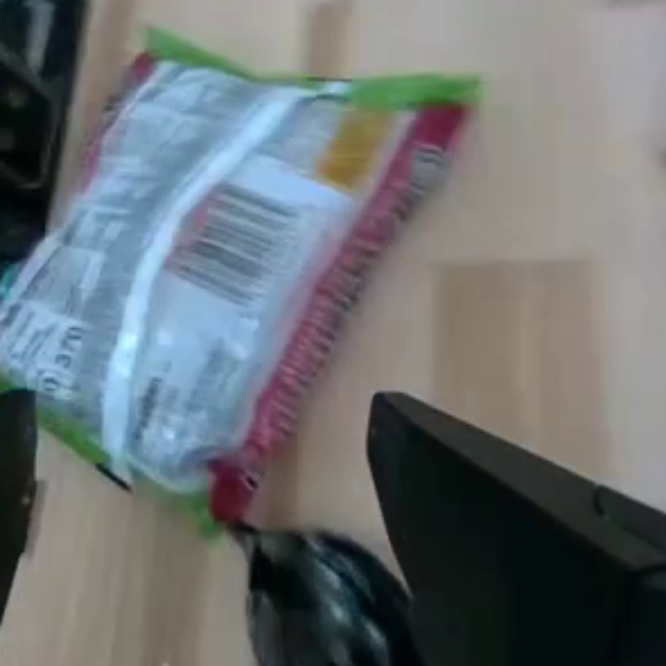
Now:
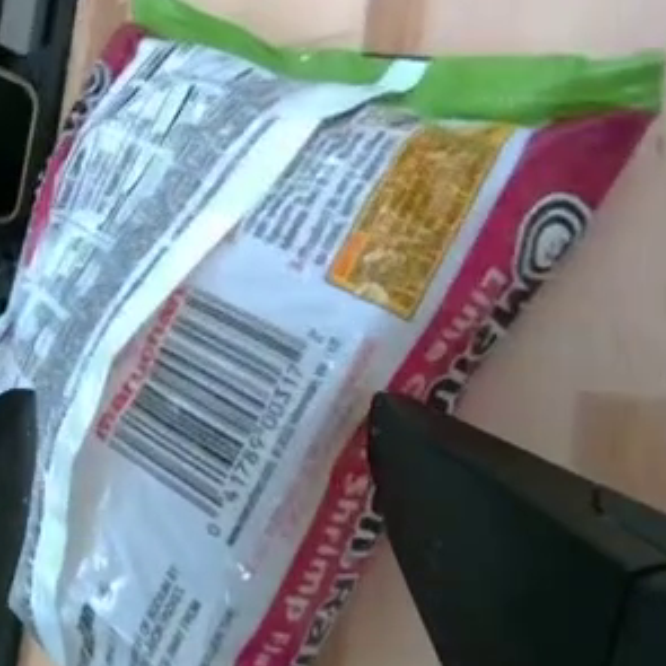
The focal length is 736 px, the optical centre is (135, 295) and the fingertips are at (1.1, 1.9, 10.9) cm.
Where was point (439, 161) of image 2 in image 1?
[366, 121]
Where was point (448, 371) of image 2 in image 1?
[375, 241]
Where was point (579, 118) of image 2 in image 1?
[437, 106]
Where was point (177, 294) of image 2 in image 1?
[216, 187]
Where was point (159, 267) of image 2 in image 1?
[201, 174]
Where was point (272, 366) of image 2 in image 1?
[278, 222]
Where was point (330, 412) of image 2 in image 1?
[315, 248]
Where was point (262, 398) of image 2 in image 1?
[273, 240]
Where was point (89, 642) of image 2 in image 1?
[152, 403]
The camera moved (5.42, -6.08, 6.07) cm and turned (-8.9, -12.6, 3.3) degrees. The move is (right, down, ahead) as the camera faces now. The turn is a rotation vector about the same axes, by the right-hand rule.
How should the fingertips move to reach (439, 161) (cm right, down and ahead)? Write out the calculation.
Same point in image 1: (366, 121)
Lens distortion: small
Corrected for the turn = (366, 121) rotated by (8.9, 12.6, -3.3) degrees = (564, -52)
Shift in y = -52 − 161 = -213 px
Pixels from centre = -52 − 295 = -347 px
Depth = (focal length × move down − pixels from centre × move ahead) ÷ shift = (736 × (-6.08) − (-347) × 6.07) ÷ (-213) = (-4474.88 − (-2106.29)) ÷ (-213) = -2368.59 ÷ (-213) = 11.1 cm
Right of the camera = (x − centre x) × depth ÷ focal length = (439 − 135) × 11.1 ÷ 736 = 4.6 cm
Down from the camera = (y − centre y) × depth ÷ focal length = (161 − 295) × 11.1 ÷ 736 = -2.0 cm
Offset = (right, down, depth) − fingertips = (4.6, -2.0, 11.1) − (1.1, 1.9, 10.9) = (3.5, -3.9, 0.2) cm
Between the fingers? no
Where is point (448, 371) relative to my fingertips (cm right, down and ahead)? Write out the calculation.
Same point in image 1: (375, 241)
Lens distortion: small
Corrected for the turn = (375, 241) rotated by (8.9, 12.6, -3.3) degrees = (574, 90)
Shift in y = 90 − 371 = -281 px
Pixels from centre = 90 − 295 = -205 px
Depth = (focal length × move down − pixels from centre × move ahead) ÷ shift = (736 × (-6.08) − (-205) × 6.07) ÷ (-281) = (-4474.88 − (-1244.35)) ÷ (-281) = -3230.53 ÷ (-281) = 11.5 cm
Right of the camera = (x − centre x) × depth ÷ focal length = (448 − 135) × 11.5 ÷ 736 = 4.9 cm
Down from the camera = (y − centre y) × depth ÷ focal length = (371 − 295) × 11.5 ÷ 736 = 1.2 cm
Offset = (right, down, depth) − fingertips = (4.9, 1.2, 11.5) − (1.1, 1.9, 10.9) = (3.8, -0.7, 0.6) cm
Between the fingers? maybe
